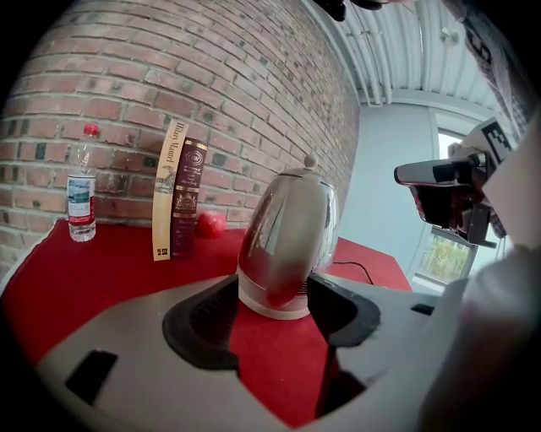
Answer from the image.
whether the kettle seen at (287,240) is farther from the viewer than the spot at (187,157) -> No.
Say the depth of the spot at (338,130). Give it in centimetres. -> About 92.6 centimetres.
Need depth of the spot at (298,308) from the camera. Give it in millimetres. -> About 146 millimetres.
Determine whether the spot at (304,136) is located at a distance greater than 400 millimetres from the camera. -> Yes.
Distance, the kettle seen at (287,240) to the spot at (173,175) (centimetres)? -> About 20.2 centimetres.
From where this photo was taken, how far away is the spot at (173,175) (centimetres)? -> About 17.1 centimetres.
